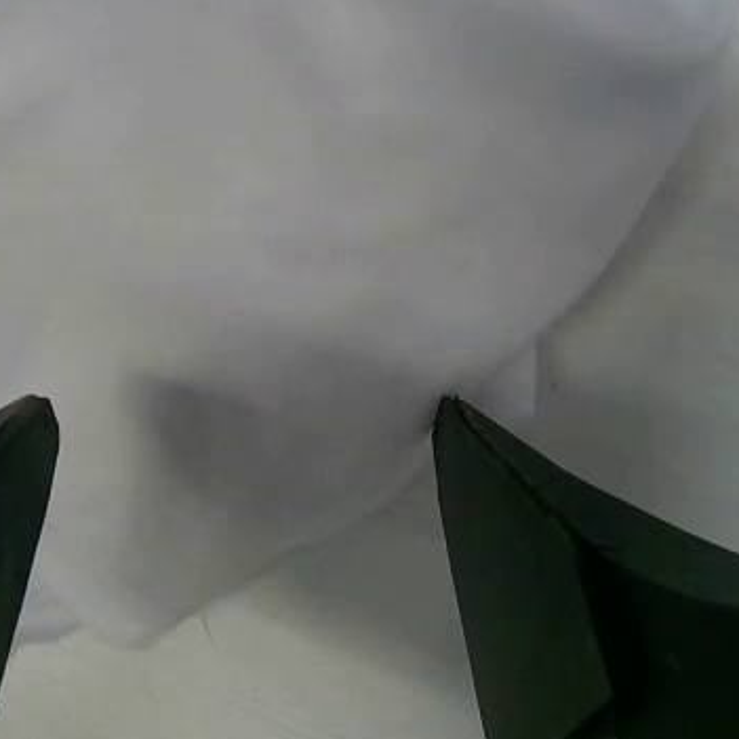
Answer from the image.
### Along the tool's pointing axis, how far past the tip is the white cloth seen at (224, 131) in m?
0.036

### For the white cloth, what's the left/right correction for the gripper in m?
left 0.003

